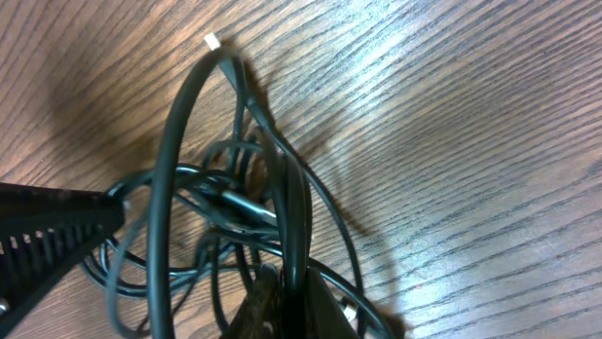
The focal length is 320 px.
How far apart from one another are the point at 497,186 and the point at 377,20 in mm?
91

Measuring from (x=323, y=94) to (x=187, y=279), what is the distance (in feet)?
0.493

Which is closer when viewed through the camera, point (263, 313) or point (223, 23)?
point (263, 313)

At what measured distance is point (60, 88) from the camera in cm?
20.2

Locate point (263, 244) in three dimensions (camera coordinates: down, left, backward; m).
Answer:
(0.040, 0.020, -0.166)

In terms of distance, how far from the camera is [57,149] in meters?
0.218

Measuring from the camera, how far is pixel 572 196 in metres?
0.134

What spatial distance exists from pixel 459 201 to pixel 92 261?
0.764 ft

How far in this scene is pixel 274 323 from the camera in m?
0.063

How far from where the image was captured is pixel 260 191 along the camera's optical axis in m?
0.175

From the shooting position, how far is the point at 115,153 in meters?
0.203

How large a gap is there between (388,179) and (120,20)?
171mm

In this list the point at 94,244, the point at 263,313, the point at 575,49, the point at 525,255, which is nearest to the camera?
the point at 263,313

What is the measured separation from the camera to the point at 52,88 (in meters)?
0.204

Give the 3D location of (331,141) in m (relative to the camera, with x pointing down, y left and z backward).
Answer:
(-0.014, -0.015, -0.159)

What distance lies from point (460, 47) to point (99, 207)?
189mm

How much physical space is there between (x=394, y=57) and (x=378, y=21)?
17mm

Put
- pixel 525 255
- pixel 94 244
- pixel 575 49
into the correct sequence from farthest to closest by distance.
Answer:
pixel 94 244
pixel 525 255
pixel 575 49

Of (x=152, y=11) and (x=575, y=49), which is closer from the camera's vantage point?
(x=575, y=49)

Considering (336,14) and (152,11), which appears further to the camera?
(152,11)

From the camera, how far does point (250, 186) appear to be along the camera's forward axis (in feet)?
0.581

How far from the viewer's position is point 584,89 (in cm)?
12.3

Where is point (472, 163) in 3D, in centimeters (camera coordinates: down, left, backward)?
(-0.3, -7.8, -14.2)
